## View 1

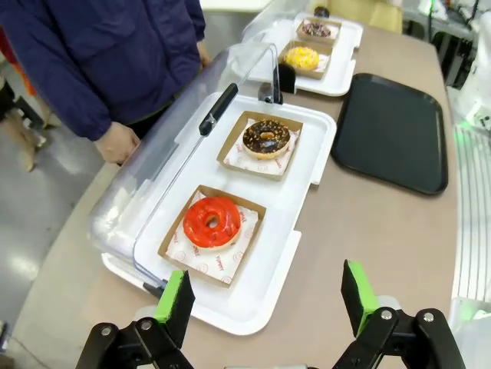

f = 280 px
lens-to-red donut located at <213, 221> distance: 18.3 inches
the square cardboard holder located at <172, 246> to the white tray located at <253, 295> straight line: 6.1 inches
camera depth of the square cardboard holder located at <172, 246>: 17.5 inches
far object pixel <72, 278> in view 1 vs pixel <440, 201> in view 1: pixel <72, 278> in view 1
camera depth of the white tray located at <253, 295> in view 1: 15.7 inches
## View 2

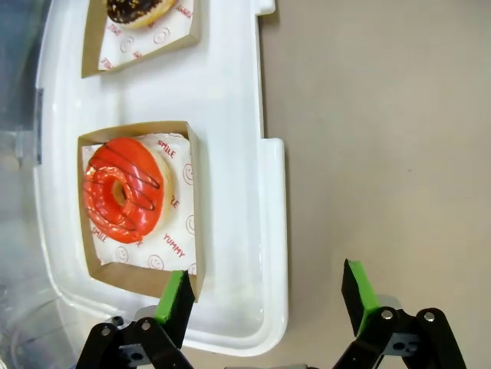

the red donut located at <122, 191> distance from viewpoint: 9.1 inches
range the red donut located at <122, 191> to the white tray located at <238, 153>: 4.3 inches
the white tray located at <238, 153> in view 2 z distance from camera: 8.5 inches
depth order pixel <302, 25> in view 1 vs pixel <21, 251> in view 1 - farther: pixel <21, 251> in view 1
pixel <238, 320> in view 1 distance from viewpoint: 14.9 inches
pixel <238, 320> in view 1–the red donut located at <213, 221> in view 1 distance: 6.6 inches
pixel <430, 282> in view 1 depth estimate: 14.8 inches
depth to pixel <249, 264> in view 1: 16.9 inches
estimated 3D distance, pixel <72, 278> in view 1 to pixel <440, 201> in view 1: 68.7 inches
